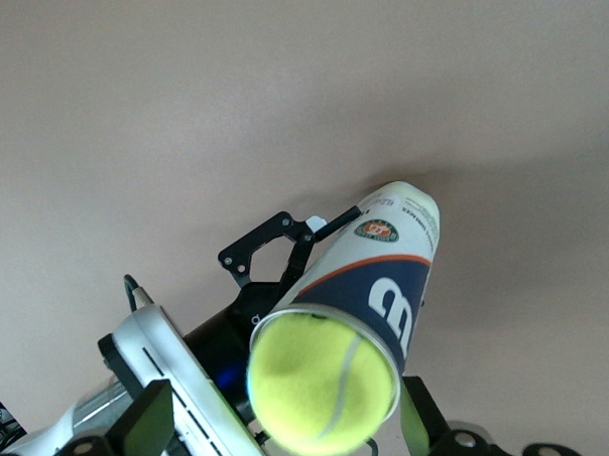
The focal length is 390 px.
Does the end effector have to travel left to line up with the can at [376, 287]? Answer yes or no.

No

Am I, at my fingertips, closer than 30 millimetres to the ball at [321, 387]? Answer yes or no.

Yes

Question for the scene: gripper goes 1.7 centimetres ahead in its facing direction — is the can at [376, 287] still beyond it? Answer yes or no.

Yes

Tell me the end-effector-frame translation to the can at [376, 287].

Right by 43 millimetres / up by 33 millimetres / forward by 37 millimetres

